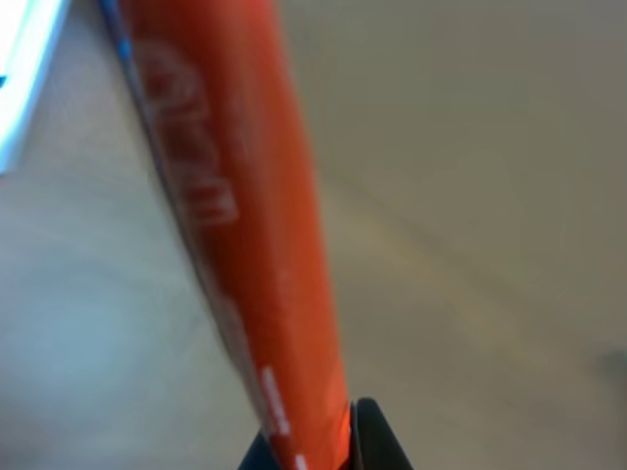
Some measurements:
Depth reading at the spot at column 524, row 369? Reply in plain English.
The depth is 547 mm.
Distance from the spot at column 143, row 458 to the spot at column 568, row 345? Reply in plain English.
About 540 mm, straight-line.
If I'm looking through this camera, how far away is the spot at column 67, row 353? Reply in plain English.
291 mm.
